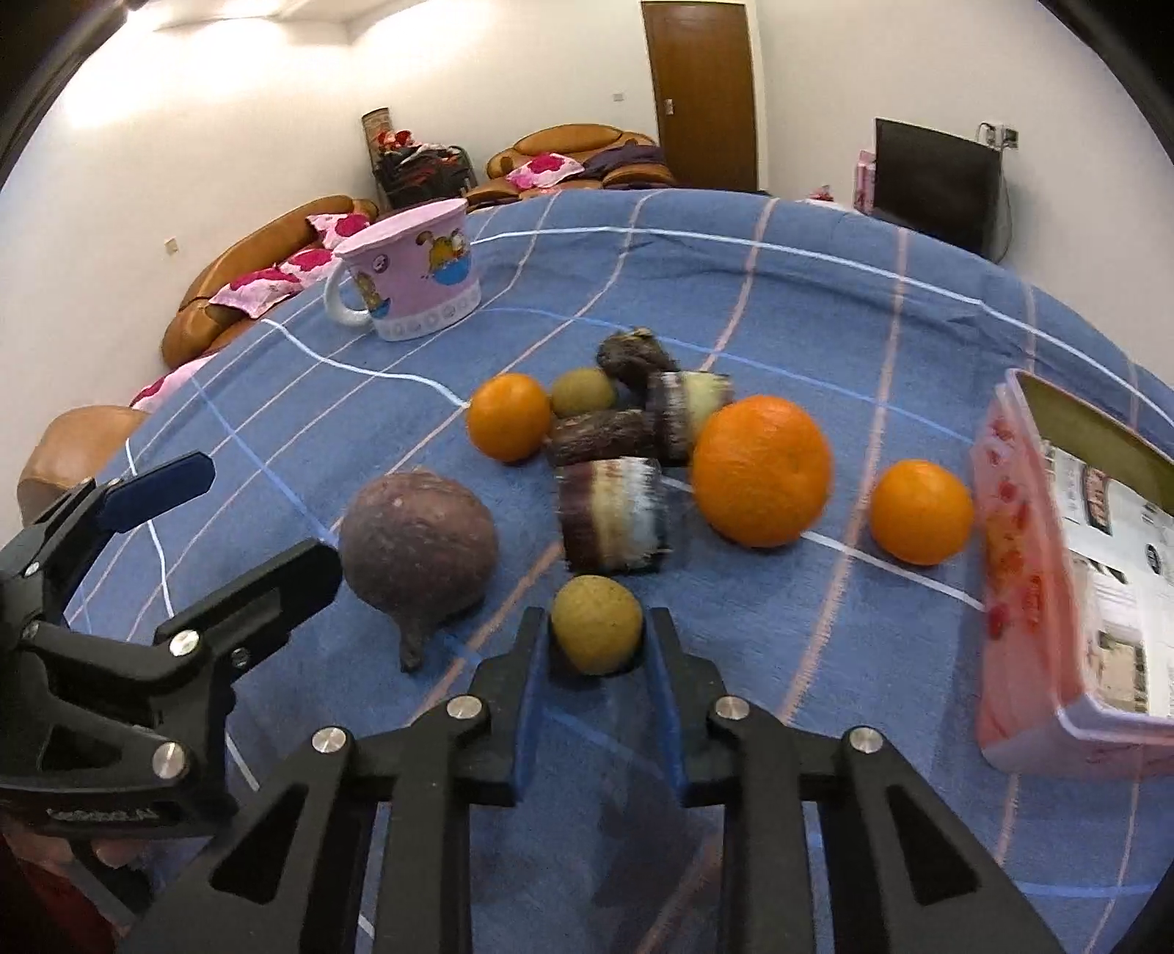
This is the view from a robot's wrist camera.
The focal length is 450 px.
Q1. Compared with the spot now at the image centre, does the pink mug slip out of the picture earlier or later when the camera turns right?
[A] earlier
[B] later
A1. [A]

Q2. With the camera turned upside down around its lens axis, which side of the small tan-yellow fruit located at (596, 621) would the pink mug be on, left or right?
[A] right
[B] left
A2. [A]

Q3. Using a depth slice that isolates whichever of the small tan-yellow fruit located at (596, 621) and the pink mug is nearer, would the slice contain the pink mug?
[A] no
[B] yes
A3. [A]

Q4. After rotating the image 180 degrees, would the pink mug be shown lower than the small tan-yellow fruit located at (596, 621)?
[A] no
[B] yes
A4. [B]

